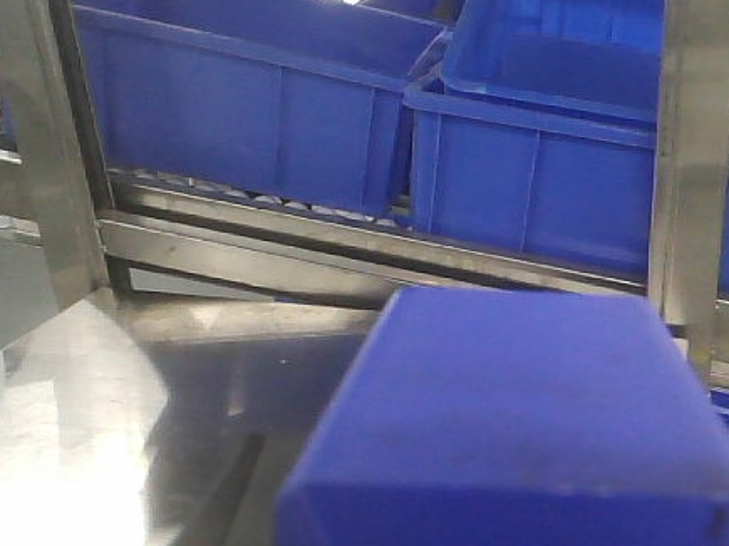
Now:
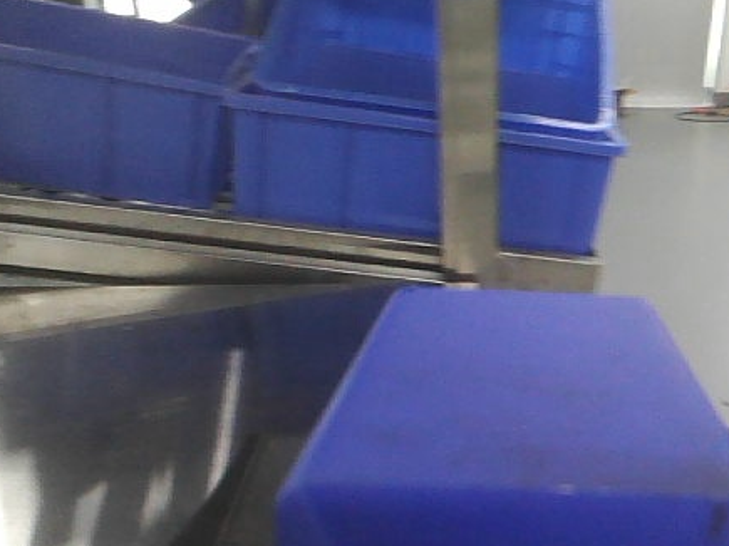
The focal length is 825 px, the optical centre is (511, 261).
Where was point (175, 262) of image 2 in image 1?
[342, 280]
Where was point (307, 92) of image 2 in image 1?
[499, 94]
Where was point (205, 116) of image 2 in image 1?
[384, 115]
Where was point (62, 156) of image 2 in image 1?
[235, 153]
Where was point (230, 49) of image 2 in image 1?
[420, 36]
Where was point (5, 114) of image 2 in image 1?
[180, 105]
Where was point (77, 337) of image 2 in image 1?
[228, 367]
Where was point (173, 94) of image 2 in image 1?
[352, 89]
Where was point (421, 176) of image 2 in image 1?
[625, 199]
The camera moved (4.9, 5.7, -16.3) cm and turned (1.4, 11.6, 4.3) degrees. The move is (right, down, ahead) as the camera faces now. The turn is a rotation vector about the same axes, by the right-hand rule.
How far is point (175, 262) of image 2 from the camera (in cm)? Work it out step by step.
Same point in image 1: (342, 280)
Lens distortion: small
Corrected for the turn = (342, 280) rotated by (-1.4, -11.6, -4.3) degrees = (161, 322)
Disparity in y = 322 - 262 = 60 px
Pixels from centre = 322 - 261 = 61 px
Depth = (focal length · move down - pixels from centre · move ahead) / disparity = (825 · 5.7 - 61 · (-16.3)) / 60 = (4702.5 - (-994.3)) / 60 = 5696.8 / 60 = 94.9 cm
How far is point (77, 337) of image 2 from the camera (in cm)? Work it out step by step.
Same point in image 1: (228, 367)
Lens distortion: small
Corrected for the turn = (228, 367) rotated by (-1.4, -11.6, -4.3) degrees = (34, 429)
Disparity in y = 429 - 337 = 92 px
Pixels from centre = 429 - 261 = 168 px
Depth = (focal length · move down - pixels from centre · move ahead) / disparity = (825 · 5.7 - 168 · (-16.3)) / 92 = (4702.5 - (-2738.4)) / 92 = 7440.9 / 92 = 80.9 cm
